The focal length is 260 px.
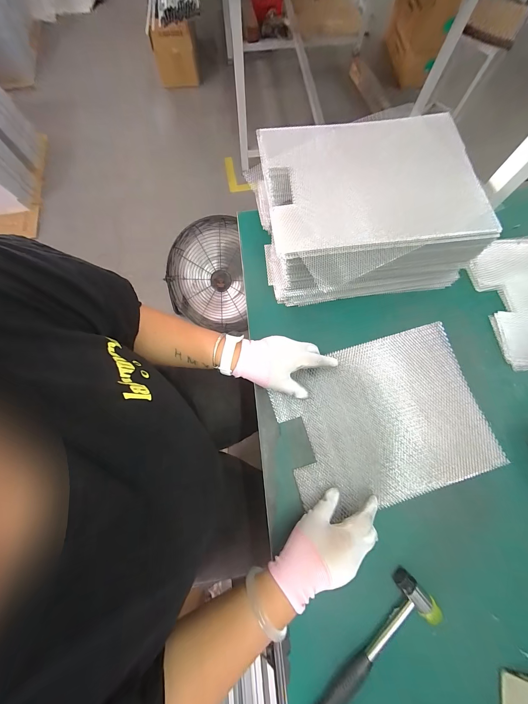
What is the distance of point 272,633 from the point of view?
11.85 inches

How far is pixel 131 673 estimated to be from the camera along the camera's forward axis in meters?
0.210

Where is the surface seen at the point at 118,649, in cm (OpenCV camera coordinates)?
(-11.1, 22.9, 20.1)

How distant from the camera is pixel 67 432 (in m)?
0.197

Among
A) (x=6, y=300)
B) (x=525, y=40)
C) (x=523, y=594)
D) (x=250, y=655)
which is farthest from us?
(x=525, y=40)

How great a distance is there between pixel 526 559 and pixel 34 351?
2.160 ft

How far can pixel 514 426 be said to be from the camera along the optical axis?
1.475 feet

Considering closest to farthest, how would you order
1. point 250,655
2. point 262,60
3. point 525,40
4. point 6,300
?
point 6,300 < point 250,655 < point 525,40 < point 262,60

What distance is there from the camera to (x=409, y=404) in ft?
1.455

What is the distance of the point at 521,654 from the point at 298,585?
0.322 meters

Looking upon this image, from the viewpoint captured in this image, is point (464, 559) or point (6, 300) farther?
point (464, 559)

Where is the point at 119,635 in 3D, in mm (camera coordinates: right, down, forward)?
(-112, 220, 203)

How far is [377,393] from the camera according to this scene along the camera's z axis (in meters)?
0.451

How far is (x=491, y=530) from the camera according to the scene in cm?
40.3

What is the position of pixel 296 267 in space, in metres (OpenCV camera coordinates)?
(0.050, -0.131, 0.405)

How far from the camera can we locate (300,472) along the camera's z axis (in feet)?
1.370

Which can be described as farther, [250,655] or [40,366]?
[250,655]

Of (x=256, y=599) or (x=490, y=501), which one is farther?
(x=490, y=501)

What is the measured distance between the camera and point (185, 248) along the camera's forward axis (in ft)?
3.299

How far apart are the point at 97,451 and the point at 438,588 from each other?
0.491 meters

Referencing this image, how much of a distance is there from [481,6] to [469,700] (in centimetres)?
197.4

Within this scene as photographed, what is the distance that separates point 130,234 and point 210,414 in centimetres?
148.8

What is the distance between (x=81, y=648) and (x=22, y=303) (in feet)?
0.799
